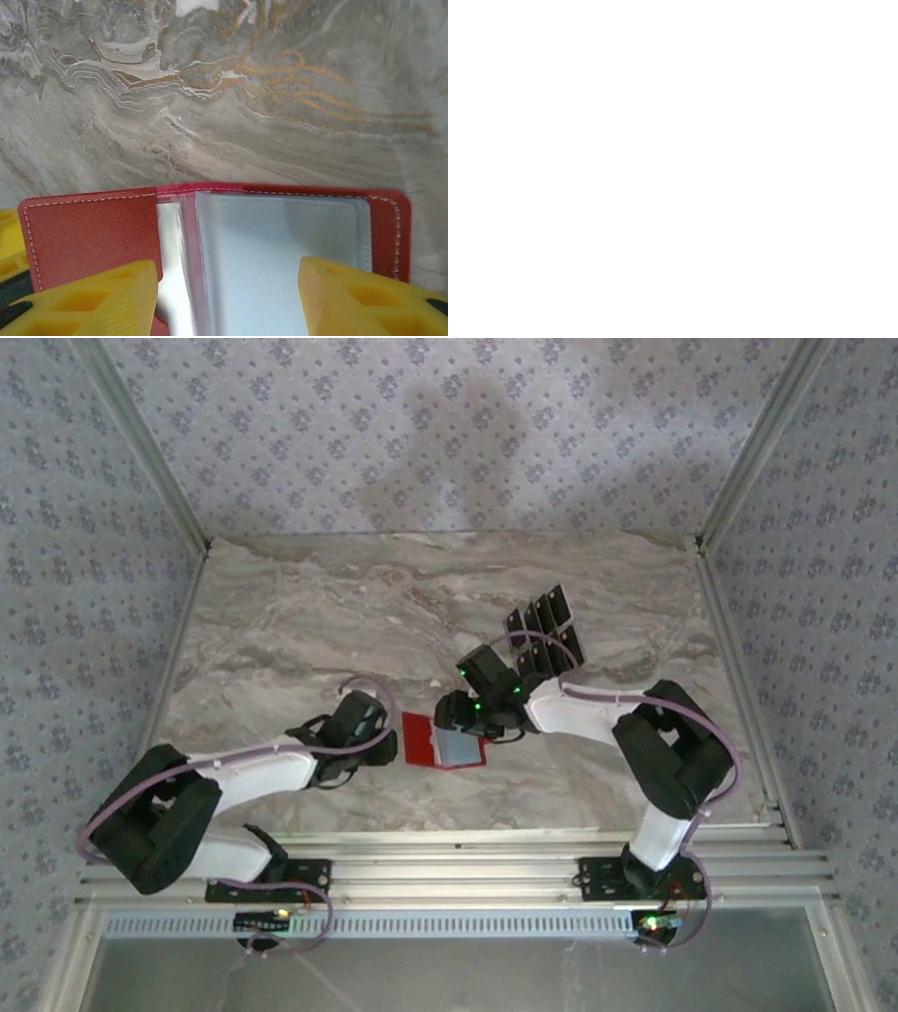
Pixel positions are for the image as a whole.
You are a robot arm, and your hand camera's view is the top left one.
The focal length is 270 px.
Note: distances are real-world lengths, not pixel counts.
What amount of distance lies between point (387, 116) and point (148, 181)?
111mm

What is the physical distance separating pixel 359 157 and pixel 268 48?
0.167 feet

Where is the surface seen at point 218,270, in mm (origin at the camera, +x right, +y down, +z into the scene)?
(-3, 47, 125)

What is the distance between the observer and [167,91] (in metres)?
0.127

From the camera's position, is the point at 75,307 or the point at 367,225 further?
the point at 367,225

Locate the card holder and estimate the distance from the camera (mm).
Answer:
(280, 238), 108 mm

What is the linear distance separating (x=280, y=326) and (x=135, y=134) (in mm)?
114

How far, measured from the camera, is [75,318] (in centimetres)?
5.9

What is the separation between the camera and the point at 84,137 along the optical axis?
16.6cm

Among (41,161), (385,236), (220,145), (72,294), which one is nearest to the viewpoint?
(72,294)

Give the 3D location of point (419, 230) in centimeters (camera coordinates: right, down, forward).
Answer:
(6.2, 2.0, 8.7)

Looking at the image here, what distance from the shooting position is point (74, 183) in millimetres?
180

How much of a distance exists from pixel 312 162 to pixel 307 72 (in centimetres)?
3.2

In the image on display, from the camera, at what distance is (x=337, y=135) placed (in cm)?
9.4

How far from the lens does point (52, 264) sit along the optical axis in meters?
0.124

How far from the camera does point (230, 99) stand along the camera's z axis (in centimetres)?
11.2

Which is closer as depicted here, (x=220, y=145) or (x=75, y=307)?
(x=75, y=307)

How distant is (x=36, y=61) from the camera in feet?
0.582
